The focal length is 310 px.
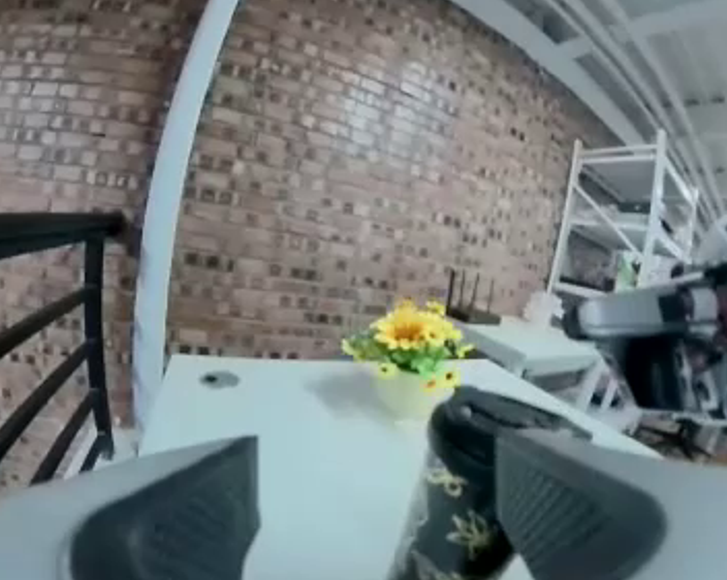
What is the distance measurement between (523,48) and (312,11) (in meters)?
1.235

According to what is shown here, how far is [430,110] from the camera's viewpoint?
1.294 metres

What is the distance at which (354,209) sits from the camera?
126.1 cm

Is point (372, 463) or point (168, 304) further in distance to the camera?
point (168, 304)

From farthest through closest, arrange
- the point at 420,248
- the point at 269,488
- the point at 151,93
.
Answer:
the point at 420,248, the point at 151,93, the point at 269,488

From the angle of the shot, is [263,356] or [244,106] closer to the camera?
[244,106]

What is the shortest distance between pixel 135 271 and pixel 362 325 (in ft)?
3.098

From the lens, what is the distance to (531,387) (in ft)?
2.293

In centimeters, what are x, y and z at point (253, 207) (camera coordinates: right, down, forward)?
(-41.4, -31.0, 110.5)

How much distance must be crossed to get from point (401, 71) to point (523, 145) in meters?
0.834

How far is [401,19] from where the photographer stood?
3.728 feet

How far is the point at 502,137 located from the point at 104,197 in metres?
1.832

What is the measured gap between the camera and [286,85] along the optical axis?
1042 mm

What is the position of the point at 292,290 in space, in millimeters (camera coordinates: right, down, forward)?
(-287, 0, 1232)

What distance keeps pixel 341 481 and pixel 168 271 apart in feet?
2.959

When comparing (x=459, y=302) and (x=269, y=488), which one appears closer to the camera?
(x=269, y=488)

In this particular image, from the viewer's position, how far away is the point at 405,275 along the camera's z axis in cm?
142.5

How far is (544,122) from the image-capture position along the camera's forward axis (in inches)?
62.41

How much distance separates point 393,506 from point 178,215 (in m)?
1.111

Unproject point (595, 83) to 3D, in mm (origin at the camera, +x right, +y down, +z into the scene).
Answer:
(1714, -1521, 1708)

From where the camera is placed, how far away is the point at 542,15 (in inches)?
60.98

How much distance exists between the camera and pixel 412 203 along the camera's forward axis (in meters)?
1.359

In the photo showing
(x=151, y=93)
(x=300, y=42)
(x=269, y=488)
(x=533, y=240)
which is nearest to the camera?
(x=269, y=488)
